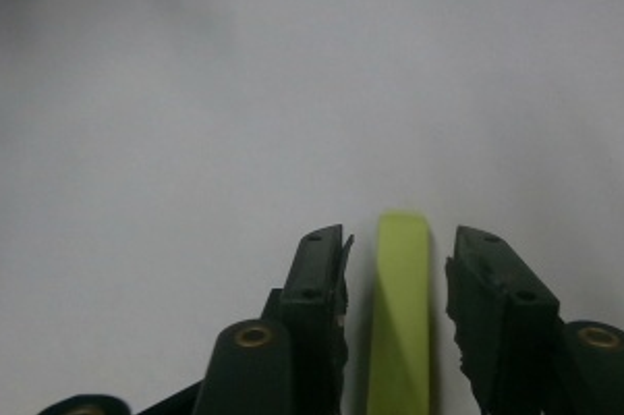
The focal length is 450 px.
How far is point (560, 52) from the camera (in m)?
0.161
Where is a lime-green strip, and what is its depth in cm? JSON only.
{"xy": [399, 349], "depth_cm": 10.4}
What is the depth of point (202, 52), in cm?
16.3
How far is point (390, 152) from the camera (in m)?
0.142
